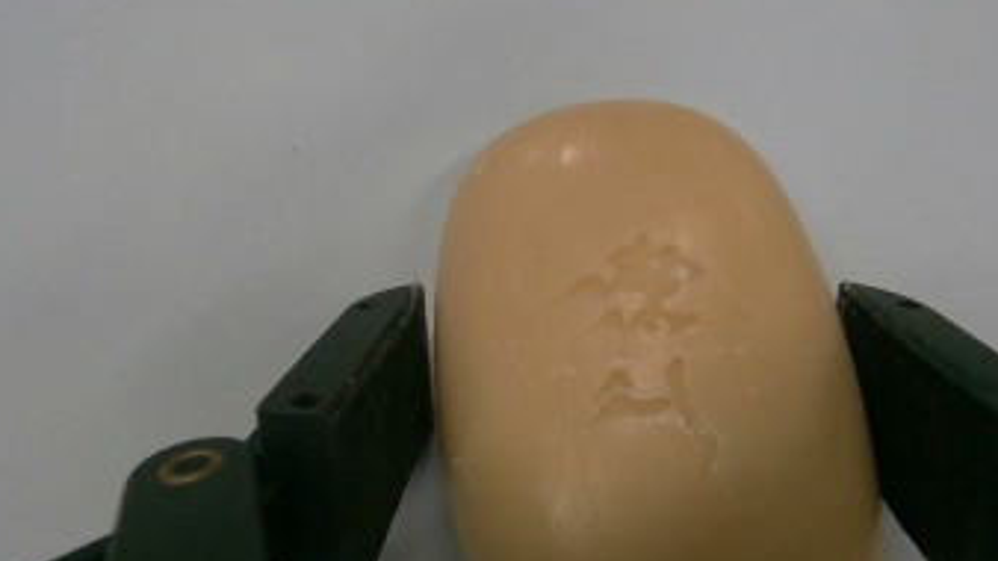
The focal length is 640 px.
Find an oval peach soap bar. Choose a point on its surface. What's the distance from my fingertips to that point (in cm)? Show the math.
Where the fingertips would meet: at (618, 335), depth ≈ 11.4 cm
Oval peach soap bar: at (662, 476), depth ≈ 6.8 cm
Ahead = object depth - fingertip depth = 6.8 - 11.4 = -4.6 cm
Right of the fingertips ≈ 0.1 cm
Down from the fingertips ≈ 1.2 cm
Total distance = sqrt(ahead^2 + right^2 + down^2) = sqrt((-4.6)^2 + 0.1^2 + 1.2^2) = 4.8 cm
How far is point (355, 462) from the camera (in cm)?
6.8
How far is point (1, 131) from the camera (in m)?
0.12
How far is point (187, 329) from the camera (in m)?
0.11
